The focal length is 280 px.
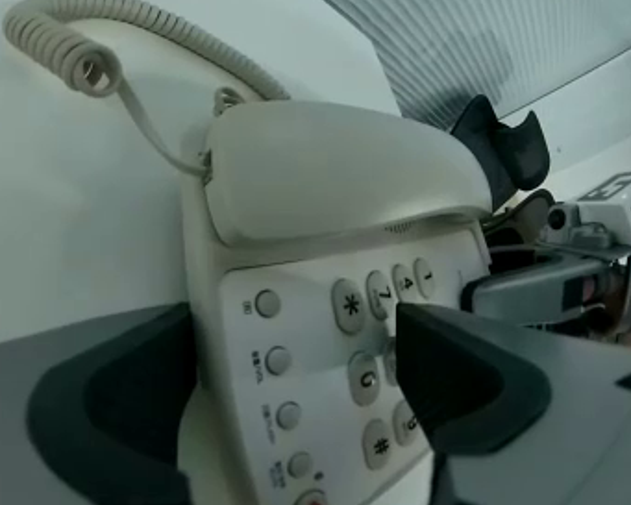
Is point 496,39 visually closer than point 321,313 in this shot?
No

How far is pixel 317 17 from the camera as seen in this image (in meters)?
0.258

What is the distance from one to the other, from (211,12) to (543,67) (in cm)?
97.0

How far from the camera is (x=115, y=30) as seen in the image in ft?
0.329

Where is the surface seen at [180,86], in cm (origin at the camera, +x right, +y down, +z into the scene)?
(-7.8, -9.2, 12.9)

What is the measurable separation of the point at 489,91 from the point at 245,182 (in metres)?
0.944

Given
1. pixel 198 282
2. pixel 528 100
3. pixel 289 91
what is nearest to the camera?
pixel 198 282

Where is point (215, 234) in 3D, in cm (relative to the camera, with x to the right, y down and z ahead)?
(-3.2, -0.5, 8.6)

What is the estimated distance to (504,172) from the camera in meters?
0.819

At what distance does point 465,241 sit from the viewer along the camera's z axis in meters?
0.170

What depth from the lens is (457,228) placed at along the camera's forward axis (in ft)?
0.546

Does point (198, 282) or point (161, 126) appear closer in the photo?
point (198, 282)

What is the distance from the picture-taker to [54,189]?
84mm

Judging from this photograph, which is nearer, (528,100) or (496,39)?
(496,39)

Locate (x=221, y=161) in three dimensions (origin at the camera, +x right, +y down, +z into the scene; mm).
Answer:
(-29, -27, 80)

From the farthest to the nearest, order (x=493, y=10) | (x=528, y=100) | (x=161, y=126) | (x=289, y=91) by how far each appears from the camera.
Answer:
1. (x=528, y=100)
2. (x=493, y=10)
3. (x=289, y=91)
4. (x=161, y=126)

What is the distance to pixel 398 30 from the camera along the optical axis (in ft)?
1.409

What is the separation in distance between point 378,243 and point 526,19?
75.0cm

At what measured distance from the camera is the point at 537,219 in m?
1.186

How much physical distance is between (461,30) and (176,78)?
633mm

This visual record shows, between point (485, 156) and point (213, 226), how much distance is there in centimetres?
90.1

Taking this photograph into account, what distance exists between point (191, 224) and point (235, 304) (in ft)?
0.097

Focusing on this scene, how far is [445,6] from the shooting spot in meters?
0.377
